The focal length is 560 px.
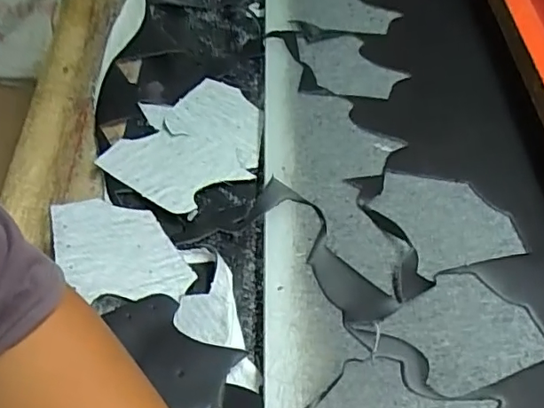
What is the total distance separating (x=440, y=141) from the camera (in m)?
0.634

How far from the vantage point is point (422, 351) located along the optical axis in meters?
0.432

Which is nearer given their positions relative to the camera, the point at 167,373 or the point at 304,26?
the point at 167,373

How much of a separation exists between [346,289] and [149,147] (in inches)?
9.48

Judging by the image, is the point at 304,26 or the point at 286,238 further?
the point at 304,26

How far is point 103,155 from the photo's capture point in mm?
519

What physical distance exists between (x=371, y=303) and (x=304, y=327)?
59mm

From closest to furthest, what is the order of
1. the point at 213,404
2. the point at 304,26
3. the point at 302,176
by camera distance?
the point at 213,404
the point at 302,176
the point at 304,26

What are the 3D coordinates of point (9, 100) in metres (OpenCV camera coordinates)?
(-0.799, -0.315, 1.691)

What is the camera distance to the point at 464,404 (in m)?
0.410

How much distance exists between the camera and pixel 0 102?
66.78 inches

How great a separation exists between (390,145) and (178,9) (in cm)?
32.1

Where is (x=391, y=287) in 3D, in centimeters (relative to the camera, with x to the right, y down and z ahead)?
(10.0, 7.0, 46.3)

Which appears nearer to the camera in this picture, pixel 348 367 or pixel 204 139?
pixel 348 367

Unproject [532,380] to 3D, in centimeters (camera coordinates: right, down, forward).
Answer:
(19.9, 13.4, 42.4)

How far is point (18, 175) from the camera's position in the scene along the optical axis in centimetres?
48.1

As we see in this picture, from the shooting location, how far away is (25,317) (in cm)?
30.8

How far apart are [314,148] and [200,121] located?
0.128 meters

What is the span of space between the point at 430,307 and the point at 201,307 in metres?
0.189

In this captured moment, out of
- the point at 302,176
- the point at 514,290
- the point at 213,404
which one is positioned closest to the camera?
the point at 213,404

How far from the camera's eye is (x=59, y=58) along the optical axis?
1.806 feet

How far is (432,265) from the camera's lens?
47.6 cm

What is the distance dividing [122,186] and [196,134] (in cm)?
10.2
